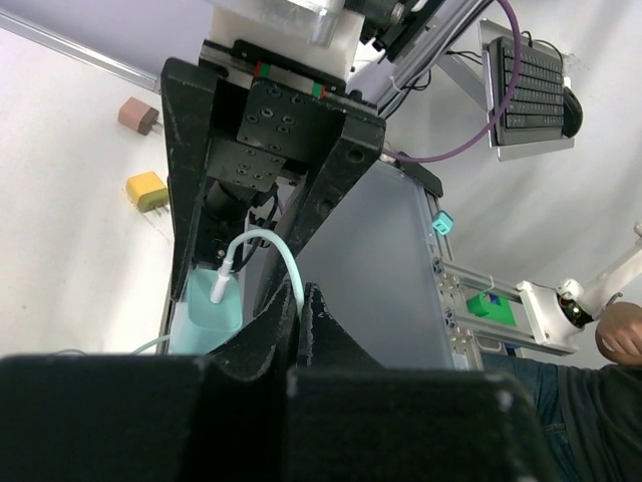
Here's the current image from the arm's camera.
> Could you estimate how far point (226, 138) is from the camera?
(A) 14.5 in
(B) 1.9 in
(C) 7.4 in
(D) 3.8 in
(C) 7.4 in
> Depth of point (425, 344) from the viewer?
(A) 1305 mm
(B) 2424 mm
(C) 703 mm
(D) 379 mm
(C) 703 mm
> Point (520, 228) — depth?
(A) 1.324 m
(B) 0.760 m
(A) 1.324 m
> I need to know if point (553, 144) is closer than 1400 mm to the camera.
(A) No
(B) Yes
(B) Yes
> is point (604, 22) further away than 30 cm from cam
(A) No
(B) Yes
(B) Yes
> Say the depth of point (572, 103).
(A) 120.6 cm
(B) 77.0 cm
(B) 77.0 cm
